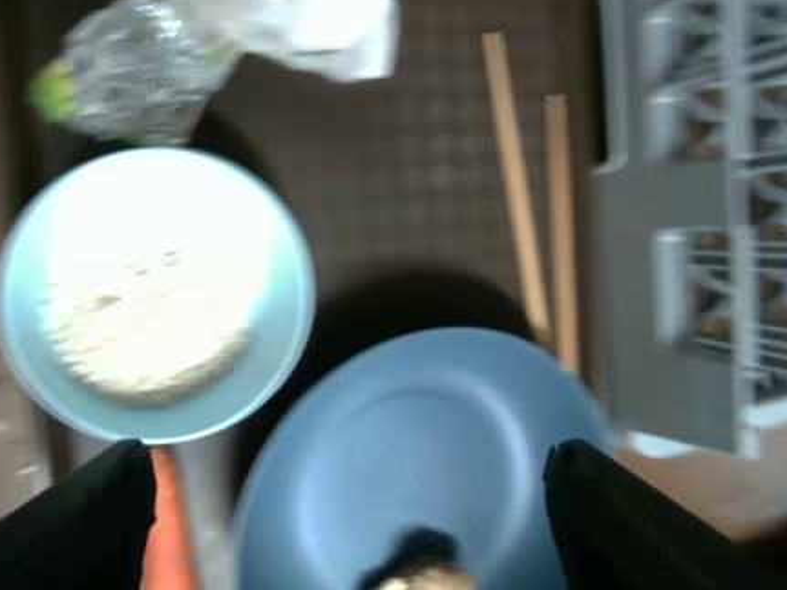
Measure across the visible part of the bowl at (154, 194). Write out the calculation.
Real size ≈ 11.9 cm
Edge pixels: (153, 148), (153, 442)
Size in the image = 442 - 148 = 294 px
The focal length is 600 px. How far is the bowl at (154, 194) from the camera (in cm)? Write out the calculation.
Depth = focal length · real size / size in the image = 600 · 11.9 / 294 = 24.3 cm
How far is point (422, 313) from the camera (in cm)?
32.2
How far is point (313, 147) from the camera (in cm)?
30.1
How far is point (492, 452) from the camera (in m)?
0.334
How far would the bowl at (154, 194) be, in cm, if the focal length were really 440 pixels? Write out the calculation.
Depth = focal length · real size / size in the image = 440 · 11.9 / 294 = 17.8 cm
